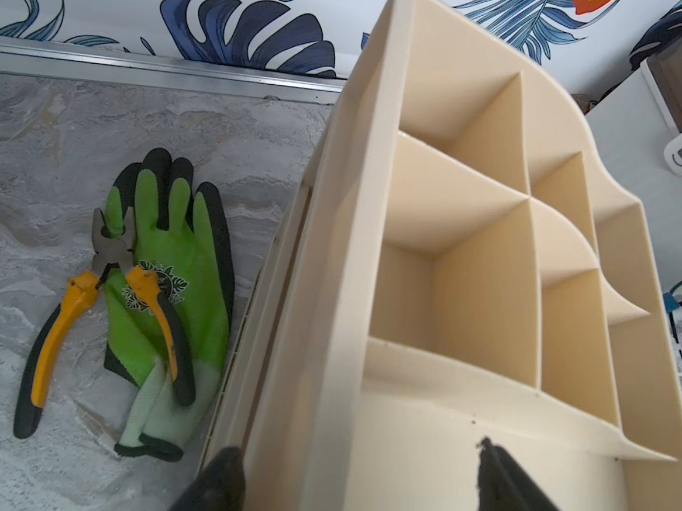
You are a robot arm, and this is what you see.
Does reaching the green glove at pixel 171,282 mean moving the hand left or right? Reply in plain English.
With the gripper as reference, the green glove at pixel 171,282 sits to the left.
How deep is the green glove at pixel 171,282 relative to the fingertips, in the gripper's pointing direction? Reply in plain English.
To be level with the green glove at pixel 171,282, the gripper must still advance 0.212 m.
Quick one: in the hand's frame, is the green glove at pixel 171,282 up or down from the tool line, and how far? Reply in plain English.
The TCP, moving up or down in the tool frame to center on the green glove at pixel 171,282, needs to go 0.079 m down.
